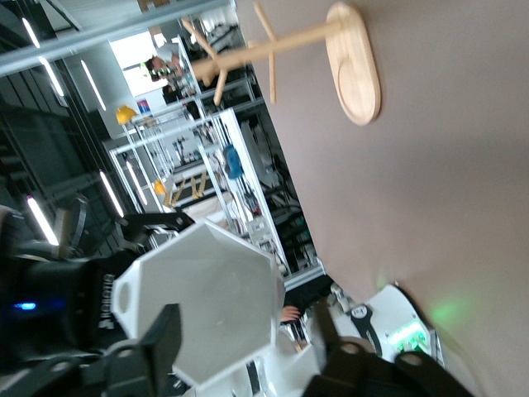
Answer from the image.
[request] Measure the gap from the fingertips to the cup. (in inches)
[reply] Estimated at 1.4 in.
